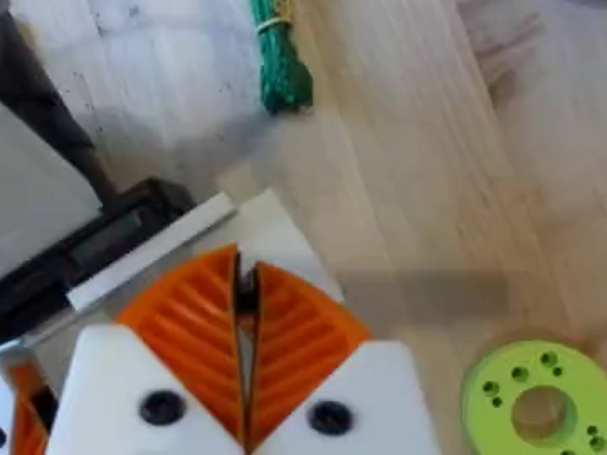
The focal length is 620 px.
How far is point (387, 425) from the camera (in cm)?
13.9
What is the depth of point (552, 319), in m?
0.389
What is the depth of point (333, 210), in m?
0.406
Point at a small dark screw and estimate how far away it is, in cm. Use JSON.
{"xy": [162, 410], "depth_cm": 14.3}
